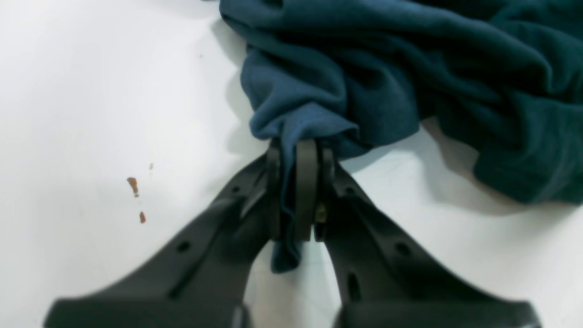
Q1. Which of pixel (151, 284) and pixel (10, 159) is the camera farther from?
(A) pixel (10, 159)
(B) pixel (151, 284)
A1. A

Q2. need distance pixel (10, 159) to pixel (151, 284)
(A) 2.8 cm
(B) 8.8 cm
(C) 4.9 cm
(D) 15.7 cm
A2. D

